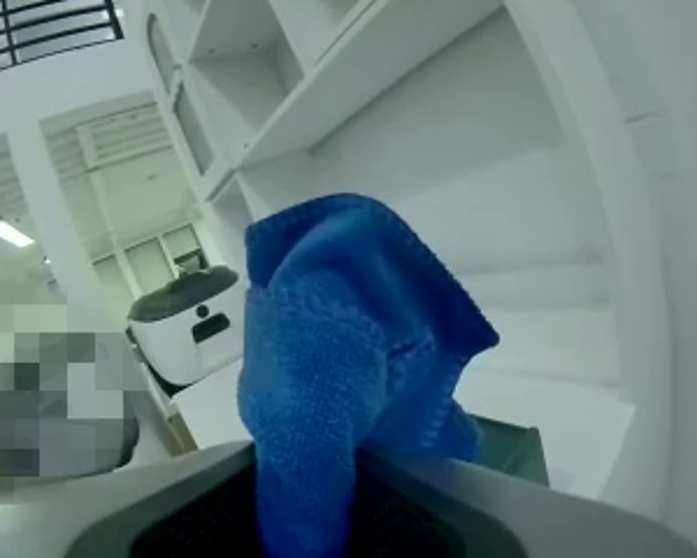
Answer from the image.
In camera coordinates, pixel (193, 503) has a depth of 6.3 centimetres.
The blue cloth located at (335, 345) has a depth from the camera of 9.7 centimetres.
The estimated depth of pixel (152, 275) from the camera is 417.0 centimetres.
